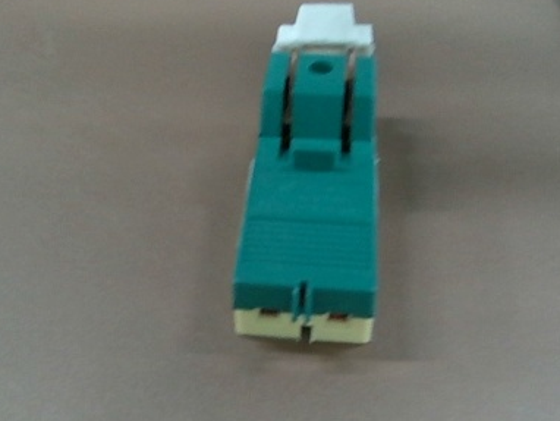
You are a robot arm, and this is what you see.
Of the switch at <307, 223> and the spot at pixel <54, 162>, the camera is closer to the switch at <307, 223>.
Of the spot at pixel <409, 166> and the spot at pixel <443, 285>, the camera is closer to the spot at pixel <443, 285>.
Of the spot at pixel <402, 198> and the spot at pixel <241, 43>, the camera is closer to the spot at pixel <402, 198>.
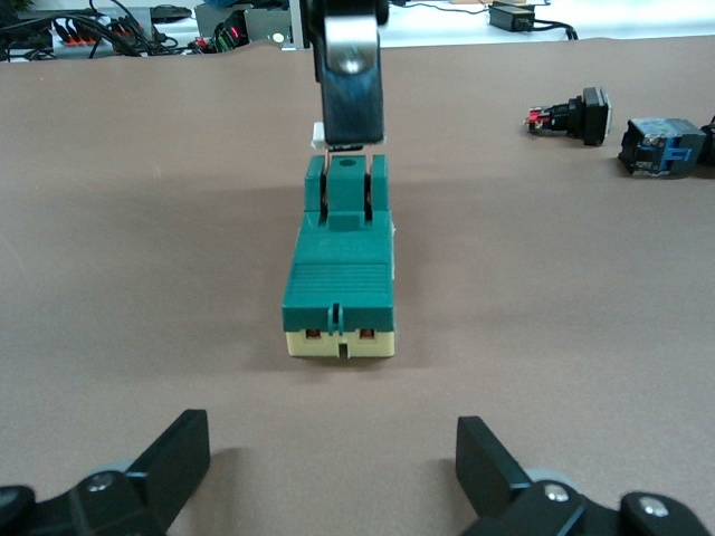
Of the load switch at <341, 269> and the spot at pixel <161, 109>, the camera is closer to the load switch at <341, 269>.
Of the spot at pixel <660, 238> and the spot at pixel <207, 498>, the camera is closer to the spot at pixel <207, 498>.
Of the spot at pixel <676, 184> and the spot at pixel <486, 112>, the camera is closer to the spot at pixel <676, 184>.
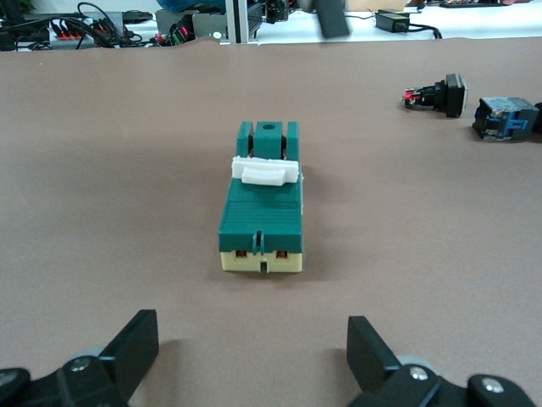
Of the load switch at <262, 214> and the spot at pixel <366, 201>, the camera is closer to the load switch at <262, 214>.
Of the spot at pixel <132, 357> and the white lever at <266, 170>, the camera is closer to the spot at pixel <132, 357>.
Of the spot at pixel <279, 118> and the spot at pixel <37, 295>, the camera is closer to the spot at pixel <37, 295>.
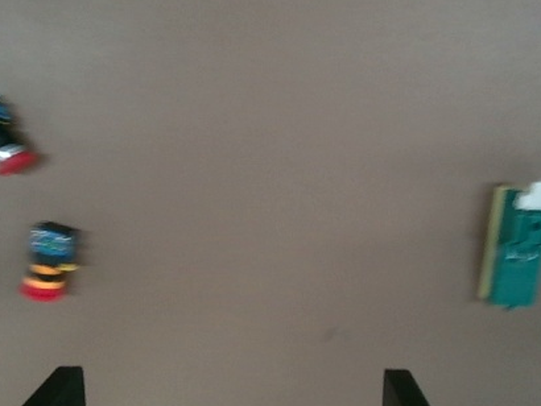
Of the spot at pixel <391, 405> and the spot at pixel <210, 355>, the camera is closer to the spot at pixel <391, 405>.
